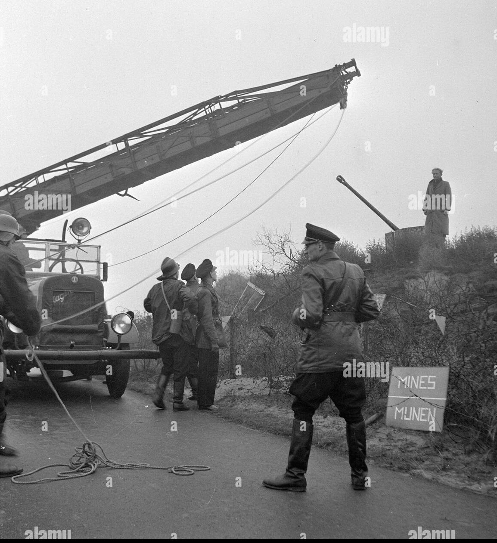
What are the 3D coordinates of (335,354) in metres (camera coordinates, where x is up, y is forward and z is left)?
(-0.59, 3.94, -0.62)

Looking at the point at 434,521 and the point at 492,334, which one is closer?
the point at 434,521

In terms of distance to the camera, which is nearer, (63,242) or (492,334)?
(492,334)

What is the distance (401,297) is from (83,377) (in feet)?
16.6

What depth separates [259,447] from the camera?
5137 millimetres

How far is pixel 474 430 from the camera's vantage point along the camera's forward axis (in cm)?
451

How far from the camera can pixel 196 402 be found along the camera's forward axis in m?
8.02

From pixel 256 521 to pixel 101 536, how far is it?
0.88m

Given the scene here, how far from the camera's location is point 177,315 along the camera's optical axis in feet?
24.6

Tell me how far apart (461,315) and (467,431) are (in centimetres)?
109

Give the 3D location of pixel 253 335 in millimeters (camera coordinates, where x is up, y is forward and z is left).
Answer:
(-1155, 9989, -97)

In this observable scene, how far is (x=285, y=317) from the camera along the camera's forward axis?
10417mm

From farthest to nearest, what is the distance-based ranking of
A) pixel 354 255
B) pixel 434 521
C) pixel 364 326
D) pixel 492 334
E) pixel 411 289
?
pixel 354 255 → pixel 411 289 → pixel 364 326 → pixel 492 334 → pixel 434 521

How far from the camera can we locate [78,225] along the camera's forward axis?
361 inches

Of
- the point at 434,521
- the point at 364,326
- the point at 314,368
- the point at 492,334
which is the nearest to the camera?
the point at 434,521

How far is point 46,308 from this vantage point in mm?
8099

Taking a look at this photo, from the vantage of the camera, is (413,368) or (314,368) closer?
(314,368)

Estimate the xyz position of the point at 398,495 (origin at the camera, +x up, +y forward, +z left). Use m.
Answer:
(-1.51, 3.73, -1.01)

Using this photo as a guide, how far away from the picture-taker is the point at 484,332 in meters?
4.88

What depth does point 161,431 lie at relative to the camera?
5.83m

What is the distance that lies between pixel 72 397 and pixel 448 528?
20.9 feet

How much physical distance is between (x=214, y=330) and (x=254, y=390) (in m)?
1.22

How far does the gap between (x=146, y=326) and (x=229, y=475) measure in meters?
9.68
